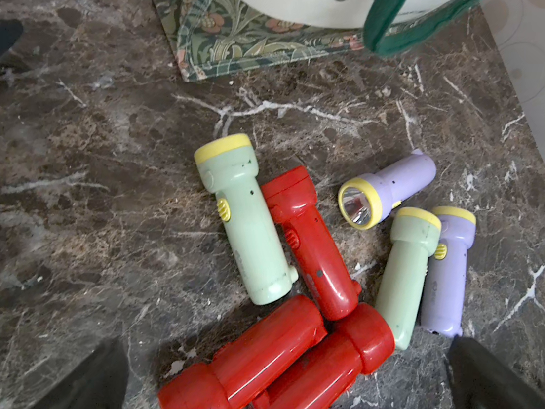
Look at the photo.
To bring the lilac flashlight at (371, 193) toward the pale green flashlight at (227, 163), should the gripper drag it leftward in the image?
yes
Seen from the wrist camera, if the lilac flashlight at (371, 193) were carried over to a box held by the gripper, which way would the lilac flashlight at (371, 193) move, left or right?
left
